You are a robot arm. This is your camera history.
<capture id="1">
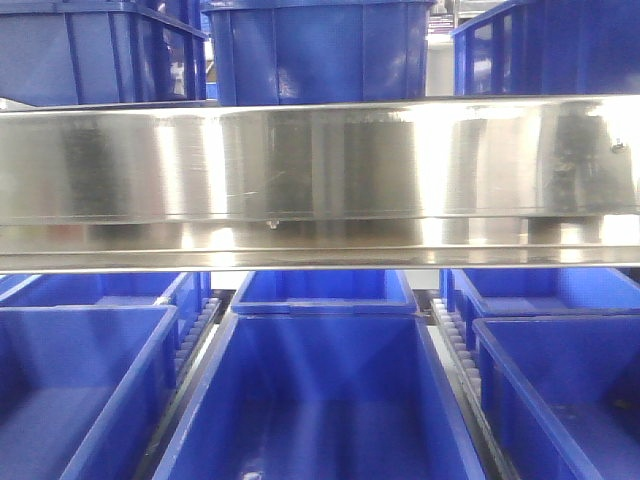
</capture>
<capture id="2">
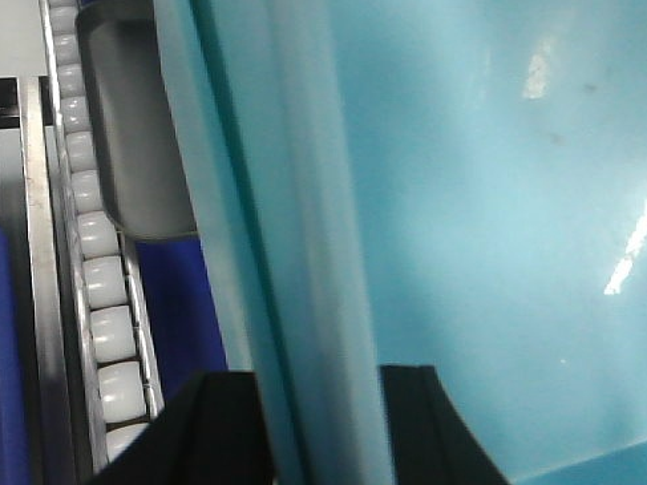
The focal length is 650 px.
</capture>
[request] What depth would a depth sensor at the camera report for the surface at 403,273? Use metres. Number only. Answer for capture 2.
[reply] 0.199
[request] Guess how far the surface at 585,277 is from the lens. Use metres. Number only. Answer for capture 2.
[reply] 0.205
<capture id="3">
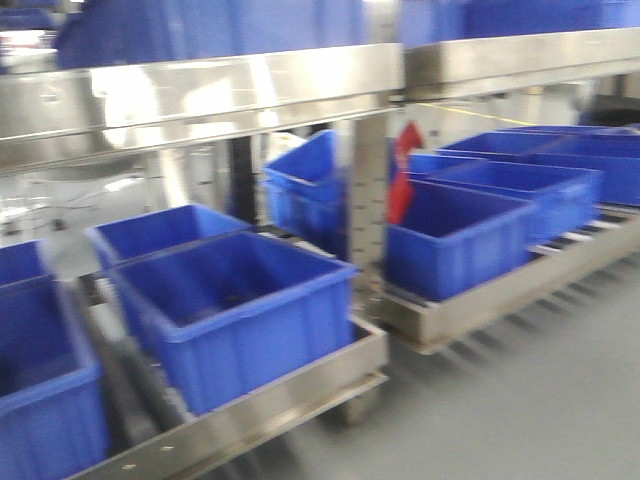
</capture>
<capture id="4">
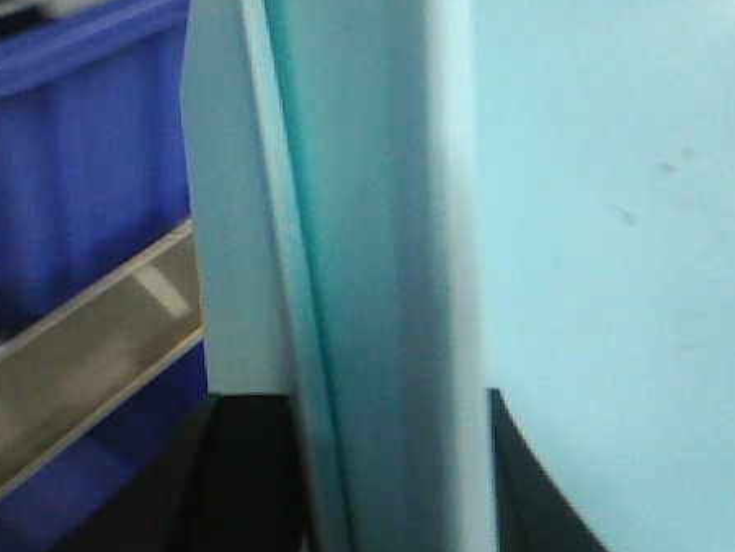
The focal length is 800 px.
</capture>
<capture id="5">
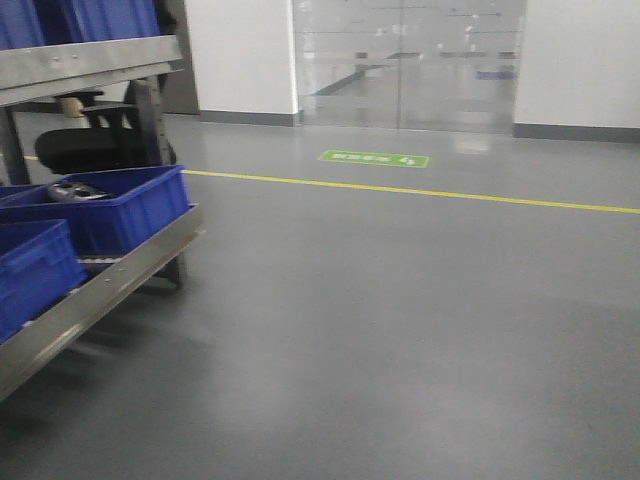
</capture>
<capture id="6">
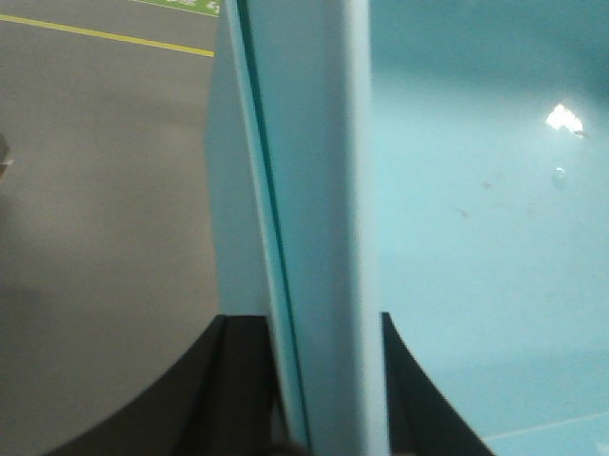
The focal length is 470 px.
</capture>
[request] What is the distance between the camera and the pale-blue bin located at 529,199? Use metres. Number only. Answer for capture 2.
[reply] 0.203
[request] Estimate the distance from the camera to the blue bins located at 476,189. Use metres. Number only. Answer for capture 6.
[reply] 0.208
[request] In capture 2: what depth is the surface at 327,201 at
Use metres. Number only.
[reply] 0.087
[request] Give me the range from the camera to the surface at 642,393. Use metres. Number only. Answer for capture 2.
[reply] 0.213
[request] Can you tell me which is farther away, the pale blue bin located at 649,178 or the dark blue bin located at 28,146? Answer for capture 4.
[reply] dark blue bin
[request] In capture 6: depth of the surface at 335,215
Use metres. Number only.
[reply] 0.077
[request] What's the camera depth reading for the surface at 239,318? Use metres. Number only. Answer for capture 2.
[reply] 0.095
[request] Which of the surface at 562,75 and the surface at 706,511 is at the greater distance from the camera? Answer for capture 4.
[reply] surface at 706,511
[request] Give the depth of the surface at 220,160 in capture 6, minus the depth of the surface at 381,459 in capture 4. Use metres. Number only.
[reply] 0.089
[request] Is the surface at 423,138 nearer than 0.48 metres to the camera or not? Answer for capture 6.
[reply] yep
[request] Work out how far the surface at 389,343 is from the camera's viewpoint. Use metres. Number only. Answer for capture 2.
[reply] 0.198
